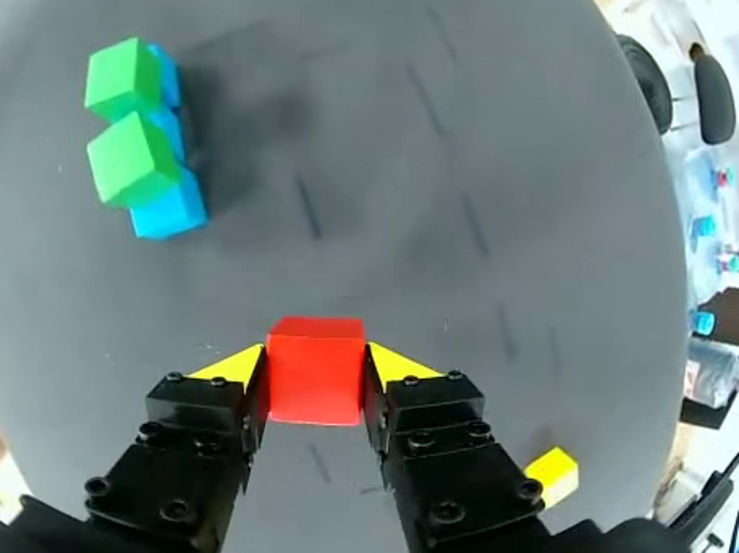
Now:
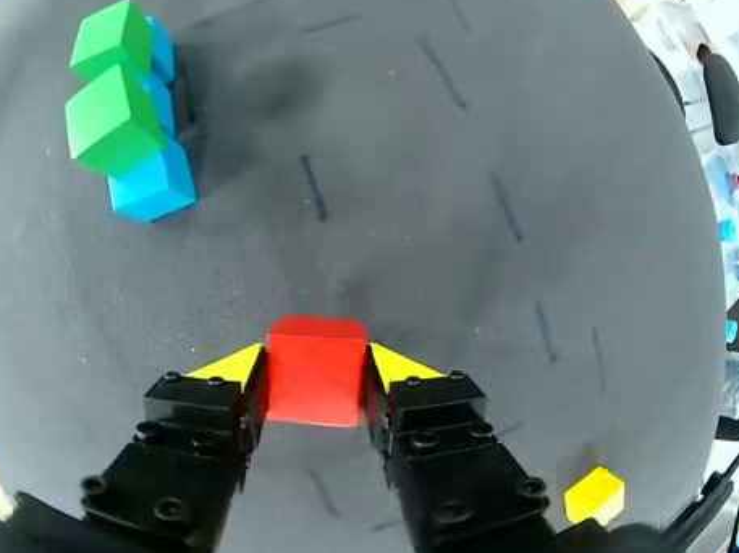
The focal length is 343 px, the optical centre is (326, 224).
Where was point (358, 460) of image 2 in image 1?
[348, 435]
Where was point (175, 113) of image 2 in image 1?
[183, 139]
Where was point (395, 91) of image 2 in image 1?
[382, 119]
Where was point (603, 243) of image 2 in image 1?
[565, 255]
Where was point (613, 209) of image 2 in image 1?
[577, 225]
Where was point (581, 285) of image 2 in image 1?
[542, 292]
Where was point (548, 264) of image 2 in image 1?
[512, 274]
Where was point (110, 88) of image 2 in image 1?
[131, 136]
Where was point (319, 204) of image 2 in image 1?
[314, 225]
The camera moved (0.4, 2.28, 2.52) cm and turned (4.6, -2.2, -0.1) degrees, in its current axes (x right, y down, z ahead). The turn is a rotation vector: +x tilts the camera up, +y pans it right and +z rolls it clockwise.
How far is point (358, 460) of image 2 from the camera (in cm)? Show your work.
Match in image 1: (348, 435)
Lens distortion: too large to triangulate
Depth ≈ 13.5 cm
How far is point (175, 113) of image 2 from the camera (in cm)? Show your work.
Match in image 1: (183, 139)
Lens distortion: too large to triangulate
Depth ≈ 16.3 cm
